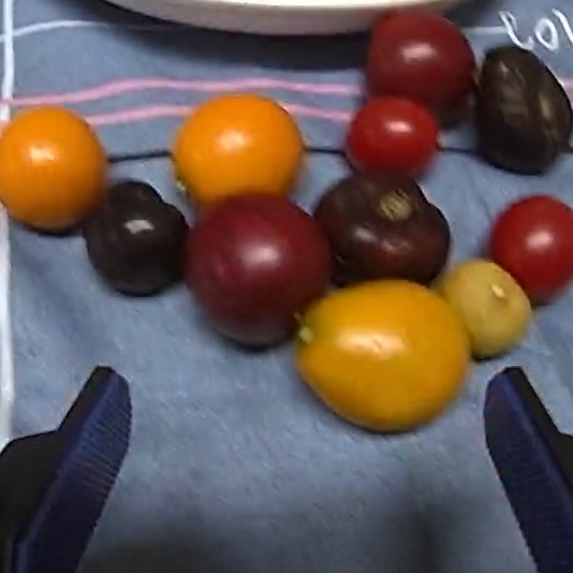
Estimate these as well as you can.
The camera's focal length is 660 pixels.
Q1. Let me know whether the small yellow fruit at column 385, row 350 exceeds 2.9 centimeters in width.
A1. Yes.

